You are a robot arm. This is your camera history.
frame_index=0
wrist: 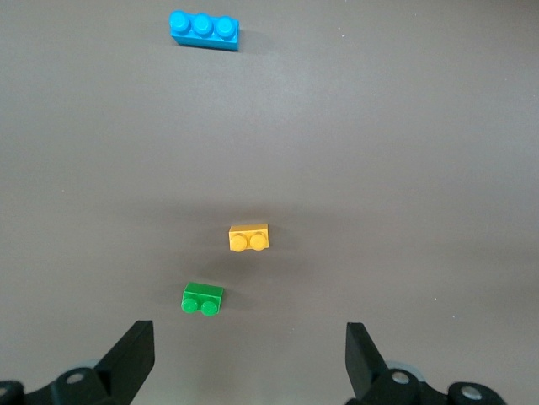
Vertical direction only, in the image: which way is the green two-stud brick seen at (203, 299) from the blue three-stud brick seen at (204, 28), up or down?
down

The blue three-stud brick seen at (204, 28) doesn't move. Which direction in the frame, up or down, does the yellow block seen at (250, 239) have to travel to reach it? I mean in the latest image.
up

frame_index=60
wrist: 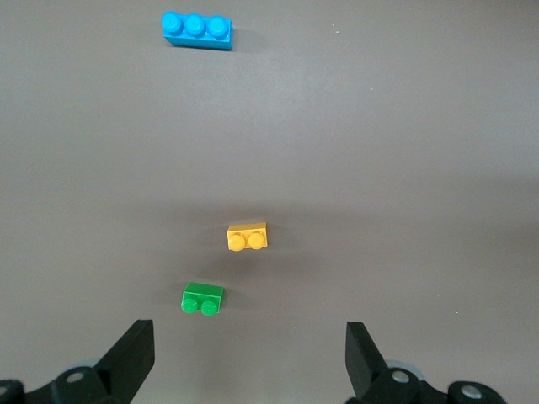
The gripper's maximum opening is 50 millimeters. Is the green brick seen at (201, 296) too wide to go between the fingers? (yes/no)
yes

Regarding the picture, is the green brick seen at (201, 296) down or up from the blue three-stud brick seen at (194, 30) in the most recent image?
down

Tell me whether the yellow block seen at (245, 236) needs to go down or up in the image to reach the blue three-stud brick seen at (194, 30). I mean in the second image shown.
up

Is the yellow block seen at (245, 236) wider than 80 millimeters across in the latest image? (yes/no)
no

